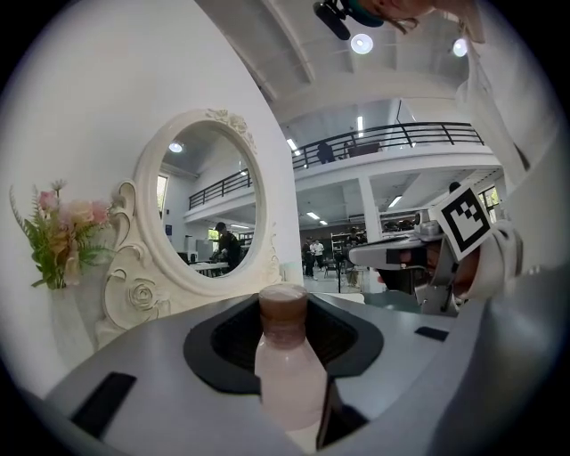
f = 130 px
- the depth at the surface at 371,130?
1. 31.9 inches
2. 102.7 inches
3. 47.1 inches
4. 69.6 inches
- 2.
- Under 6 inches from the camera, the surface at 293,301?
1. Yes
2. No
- 1.
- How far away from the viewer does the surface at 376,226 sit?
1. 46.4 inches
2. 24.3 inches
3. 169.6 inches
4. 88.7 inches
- 4.
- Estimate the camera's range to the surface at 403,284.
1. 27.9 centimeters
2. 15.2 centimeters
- 2.
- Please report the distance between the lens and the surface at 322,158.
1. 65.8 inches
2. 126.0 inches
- 2.
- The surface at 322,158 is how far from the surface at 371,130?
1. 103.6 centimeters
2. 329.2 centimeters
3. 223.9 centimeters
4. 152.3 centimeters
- 4.
